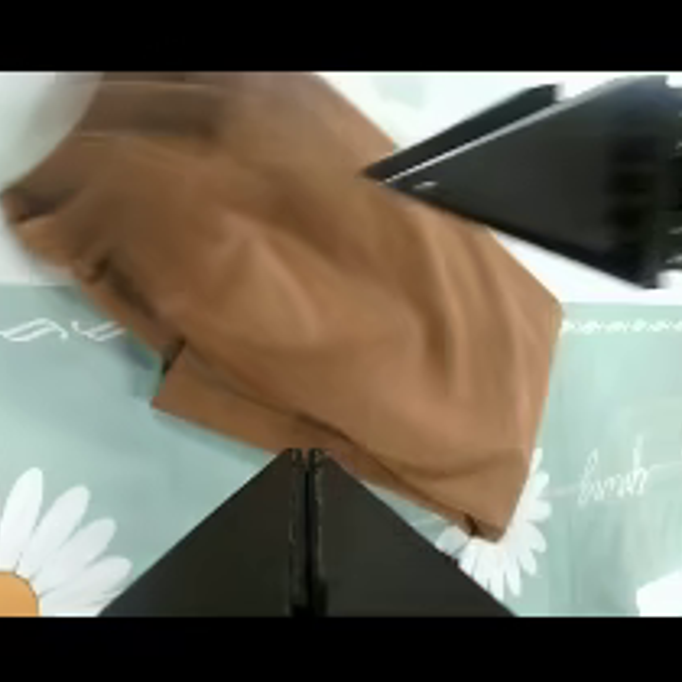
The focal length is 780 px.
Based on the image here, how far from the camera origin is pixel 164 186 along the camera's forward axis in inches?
13.62

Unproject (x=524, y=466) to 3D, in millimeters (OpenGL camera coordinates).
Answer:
(117, -80, -501)

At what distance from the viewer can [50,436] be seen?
31.8 centimetres

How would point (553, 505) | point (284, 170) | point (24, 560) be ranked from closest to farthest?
point (24, 560) < point (284, 170) < point (553, 505)

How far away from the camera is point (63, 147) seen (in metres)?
0.323

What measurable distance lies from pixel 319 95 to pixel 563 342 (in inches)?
10.29

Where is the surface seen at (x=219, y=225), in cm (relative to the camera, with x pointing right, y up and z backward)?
(-5.7, 5.4, -36.8)

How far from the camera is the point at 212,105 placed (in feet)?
1.192

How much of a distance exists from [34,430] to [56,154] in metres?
0.114

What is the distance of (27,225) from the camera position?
0.313 m

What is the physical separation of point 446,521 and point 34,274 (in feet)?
0.911

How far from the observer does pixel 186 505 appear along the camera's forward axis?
1.166ft

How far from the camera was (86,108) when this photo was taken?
1.113 feet

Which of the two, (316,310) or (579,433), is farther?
(579,433)

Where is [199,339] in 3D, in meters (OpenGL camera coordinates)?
(-0.065, 0.001, -0.356)

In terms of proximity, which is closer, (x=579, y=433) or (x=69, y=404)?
(x=69, y=404)

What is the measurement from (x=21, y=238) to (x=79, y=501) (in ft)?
0.367

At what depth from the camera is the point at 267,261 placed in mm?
391

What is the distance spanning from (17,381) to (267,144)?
0.164 metres

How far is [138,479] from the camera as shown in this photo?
341 millimetres

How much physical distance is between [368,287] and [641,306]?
30.2 cm

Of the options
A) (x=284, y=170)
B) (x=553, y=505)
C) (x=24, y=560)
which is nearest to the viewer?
(x=24, y=560)
